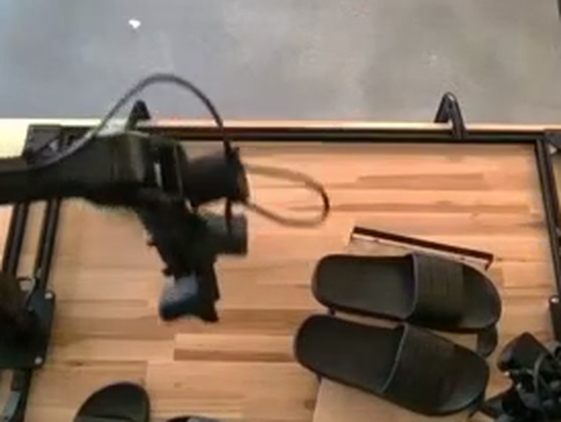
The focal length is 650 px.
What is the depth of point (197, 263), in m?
0.783
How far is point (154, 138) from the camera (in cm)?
71.3
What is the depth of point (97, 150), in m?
0.673
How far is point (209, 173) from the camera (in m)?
0.718
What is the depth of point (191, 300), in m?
0.726
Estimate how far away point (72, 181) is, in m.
0.665
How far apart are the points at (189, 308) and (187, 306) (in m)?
0.004
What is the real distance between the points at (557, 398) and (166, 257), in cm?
47.3
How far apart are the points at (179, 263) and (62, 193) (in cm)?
16.2
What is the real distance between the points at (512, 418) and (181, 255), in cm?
42.0
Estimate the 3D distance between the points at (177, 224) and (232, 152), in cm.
10.4
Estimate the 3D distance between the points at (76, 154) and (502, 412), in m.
0.543
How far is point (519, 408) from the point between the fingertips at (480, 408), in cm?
9.5
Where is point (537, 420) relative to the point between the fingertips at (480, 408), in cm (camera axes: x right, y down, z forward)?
4.0, -0.9, -9.0
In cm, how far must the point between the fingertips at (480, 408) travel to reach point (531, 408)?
10.1
